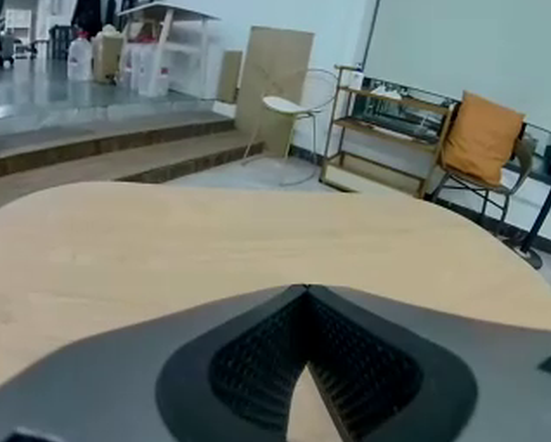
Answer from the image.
the surface at (293, 111) camera depth (meters) ... 1.47
measured depth of the surface at (463, 278) (meters) ... 0.39
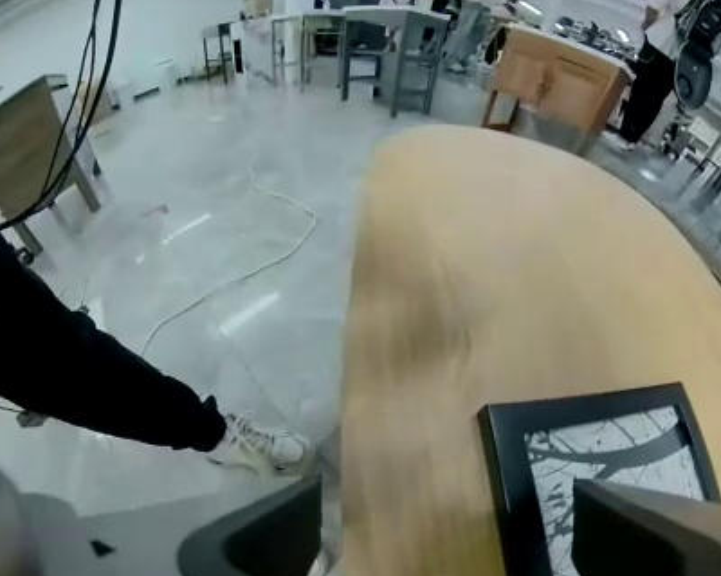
the surface at (500, 566) camera depth (meters) ... 0.06
measured depth of the surface at (325, 112) (meters) ... 1.98
